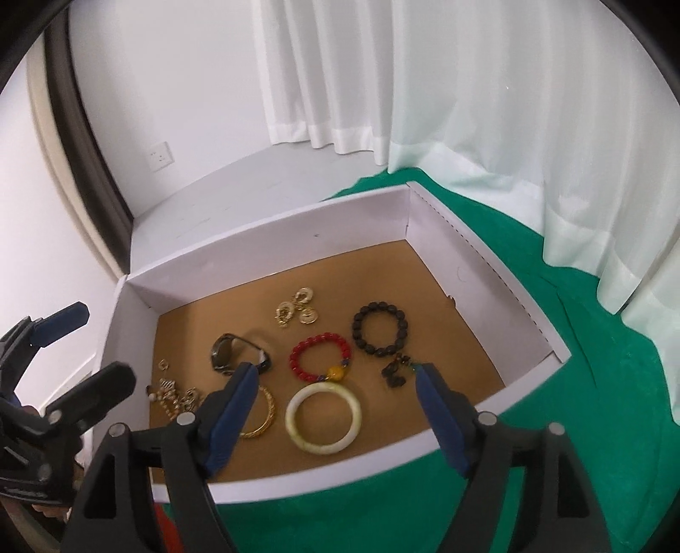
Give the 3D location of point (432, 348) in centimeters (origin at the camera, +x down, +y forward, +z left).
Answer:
(6.5, 28.7, -11.3)

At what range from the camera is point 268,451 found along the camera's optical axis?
23.1 centimetres

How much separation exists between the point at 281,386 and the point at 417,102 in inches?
23.03

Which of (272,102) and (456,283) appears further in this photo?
(272,102)

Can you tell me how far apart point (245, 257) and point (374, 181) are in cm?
37.3

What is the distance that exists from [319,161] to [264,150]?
32.9 centimetres

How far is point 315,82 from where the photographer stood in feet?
1.999

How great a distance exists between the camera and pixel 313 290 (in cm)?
36.6

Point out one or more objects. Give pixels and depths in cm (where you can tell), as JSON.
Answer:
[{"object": "watch", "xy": [223, 351], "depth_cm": 29.0}, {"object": "wall socket", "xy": [160, 155], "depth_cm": 66.2}, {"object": "white box", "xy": [277, 250], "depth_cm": 36.4}, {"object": "pale bangle", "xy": [293, 419]}, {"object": "black bead bracelet", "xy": [362, 335]}, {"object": "green cloth", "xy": [595, 403]}]

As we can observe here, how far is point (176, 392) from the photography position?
0.901 feet

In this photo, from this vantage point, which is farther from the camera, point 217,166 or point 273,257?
point 217,166

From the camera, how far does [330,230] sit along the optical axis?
36.6 centimetres

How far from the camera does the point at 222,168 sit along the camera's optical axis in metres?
0.829

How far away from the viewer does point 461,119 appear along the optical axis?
0.404m

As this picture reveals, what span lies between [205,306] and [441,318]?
343 mm

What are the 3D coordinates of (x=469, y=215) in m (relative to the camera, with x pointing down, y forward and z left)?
(-0.153, 0.444, -0.261)

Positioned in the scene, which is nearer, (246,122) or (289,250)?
(289,250)

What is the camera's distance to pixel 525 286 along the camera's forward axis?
324mm
